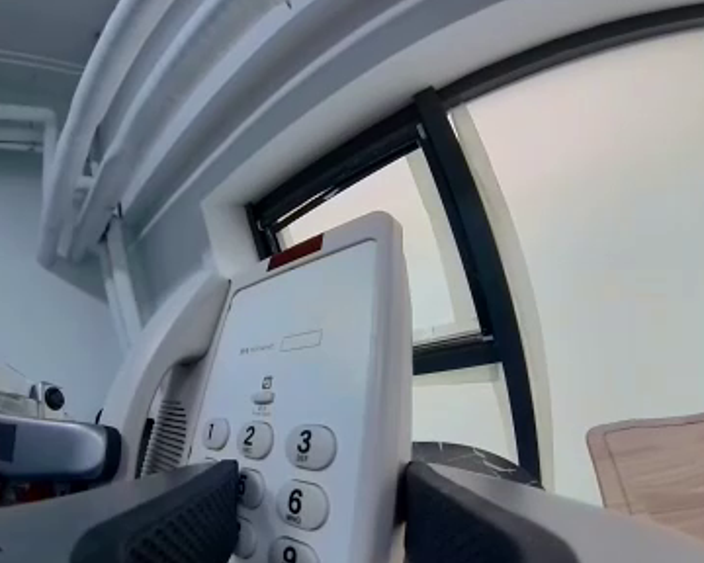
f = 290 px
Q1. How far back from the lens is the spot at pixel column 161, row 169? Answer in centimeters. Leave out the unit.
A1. 119.0

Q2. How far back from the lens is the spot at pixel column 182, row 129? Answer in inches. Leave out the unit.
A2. 40.2

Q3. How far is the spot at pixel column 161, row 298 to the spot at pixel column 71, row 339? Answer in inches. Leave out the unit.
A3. 25.0

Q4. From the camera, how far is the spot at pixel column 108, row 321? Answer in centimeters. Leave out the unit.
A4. 149.5

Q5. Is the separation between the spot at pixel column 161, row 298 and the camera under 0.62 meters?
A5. No

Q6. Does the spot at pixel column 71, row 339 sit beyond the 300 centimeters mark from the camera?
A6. No

